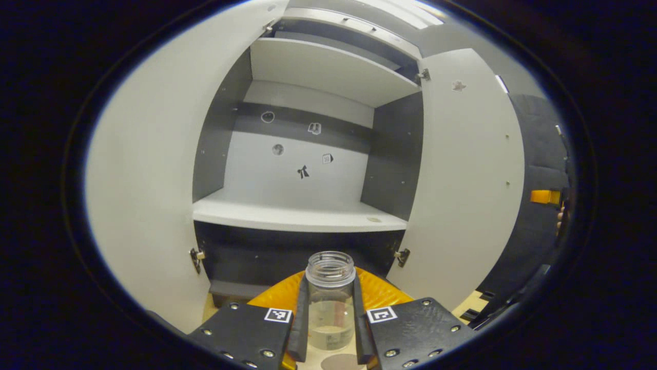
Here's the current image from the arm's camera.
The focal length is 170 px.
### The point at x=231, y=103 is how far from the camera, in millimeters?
331 millimeters.

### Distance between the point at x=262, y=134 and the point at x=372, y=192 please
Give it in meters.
0.450 meters.

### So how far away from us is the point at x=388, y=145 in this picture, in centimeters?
52.7 centimeters.

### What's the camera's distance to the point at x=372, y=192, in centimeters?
58.6 centimeters.

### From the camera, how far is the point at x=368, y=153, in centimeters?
64.0 centimeters.

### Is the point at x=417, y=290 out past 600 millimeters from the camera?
No.

